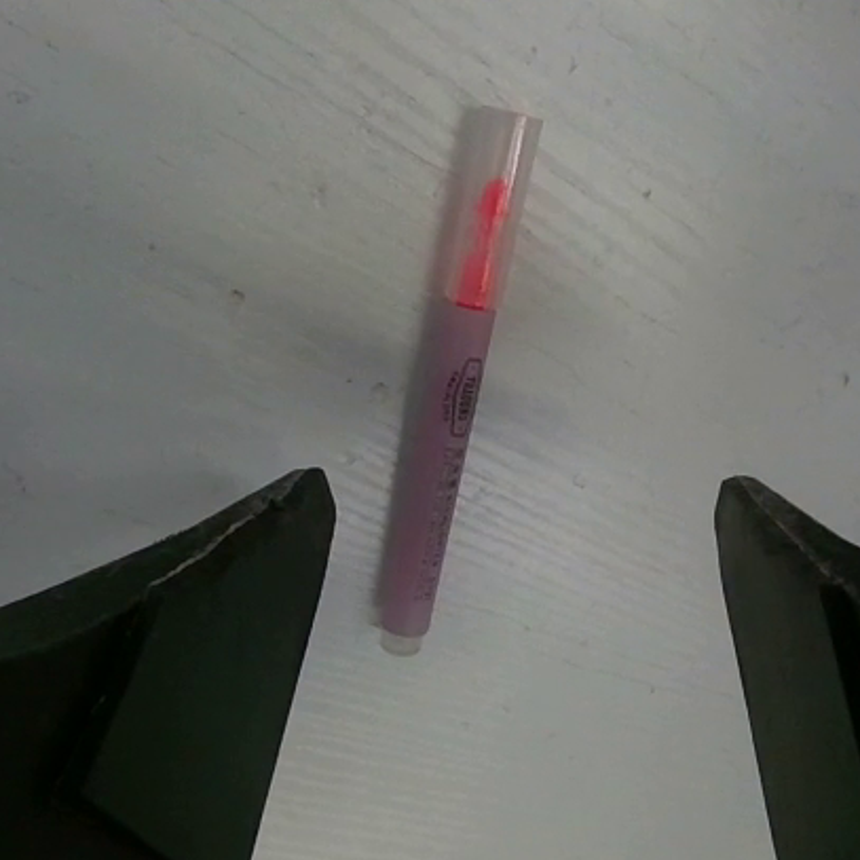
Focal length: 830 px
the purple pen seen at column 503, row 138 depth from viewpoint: 6 inches
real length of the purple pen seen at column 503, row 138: 5 inches
